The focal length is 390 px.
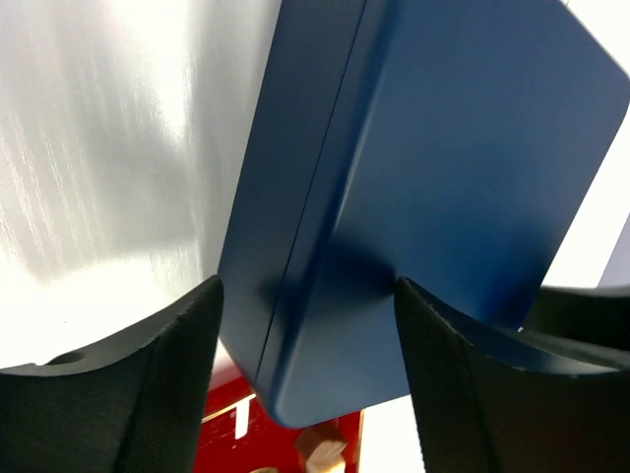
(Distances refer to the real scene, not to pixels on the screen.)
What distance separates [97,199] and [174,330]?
0.235 ft

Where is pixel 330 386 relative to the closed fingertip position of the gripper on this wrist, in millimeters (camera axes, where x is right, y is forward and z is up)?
(9, 2, -40)

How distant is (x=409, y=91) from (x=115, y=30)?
95 mm

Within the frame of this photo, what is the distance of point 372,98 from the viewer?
0.111 meters

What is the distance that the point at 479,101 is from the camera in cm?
13.4

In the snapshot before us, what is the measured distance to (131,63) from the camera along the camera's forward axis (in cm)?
12.8

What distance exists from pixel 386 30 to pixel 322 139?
0.116 feet

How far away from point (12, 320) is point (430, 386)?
14.5 centimetres

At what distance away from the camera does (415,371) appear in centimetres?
11.9

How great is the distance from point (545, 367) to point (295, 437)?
231mm

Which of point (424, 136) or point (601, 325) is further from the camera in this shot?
point (601, 325)

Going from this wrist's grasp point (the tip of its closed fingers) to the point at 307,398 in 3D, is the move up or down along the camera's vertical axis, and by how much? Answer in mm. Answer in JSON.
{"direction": "down", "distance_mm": 42}

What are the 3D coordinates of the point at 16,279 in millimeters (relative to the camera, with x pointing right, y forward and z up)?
(-105, 133, -14)

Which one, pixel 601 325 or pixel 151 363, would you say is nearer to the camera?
pixel 151 363

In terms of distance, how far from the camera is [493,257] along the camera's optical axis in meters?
0.178

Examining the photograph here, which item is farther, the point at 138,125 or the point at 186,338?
the point at 138,125

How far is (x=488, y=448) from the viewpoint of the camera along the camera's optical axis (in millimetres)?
72

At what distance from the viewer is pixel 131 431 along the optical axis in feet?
0.239

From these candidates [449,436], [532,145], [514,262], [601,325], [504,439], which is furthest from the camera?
[601,325]

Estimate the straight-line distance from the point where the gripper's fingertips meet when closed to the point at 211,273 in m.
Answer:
0.052

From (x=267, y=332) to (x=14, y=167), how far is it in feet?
0.323

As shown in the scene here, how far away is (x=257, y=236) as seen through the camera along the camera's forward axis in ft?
0.496

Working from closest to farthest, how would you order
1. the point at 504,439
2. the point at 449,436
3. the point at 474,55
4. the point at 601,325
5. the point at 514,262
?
1. the point at 504,439
2. the point at 449,436
3. the point at 474,55
4. the point at 514,262
5. the point at 601,325

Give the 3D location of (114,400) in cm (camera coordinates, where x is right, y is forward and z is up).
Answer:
(-3.5, 6.6, -2.8)

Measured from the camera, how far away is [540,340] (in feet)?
0.666

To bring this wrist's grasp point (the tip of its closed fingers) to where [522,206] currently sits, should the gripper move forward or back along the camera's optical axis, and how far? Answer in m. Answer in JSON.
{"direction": "forward", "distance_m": 0.025}

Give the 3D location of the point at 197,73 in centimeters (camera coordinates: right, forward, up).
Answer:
(-4.3, 14.0, 6.0)
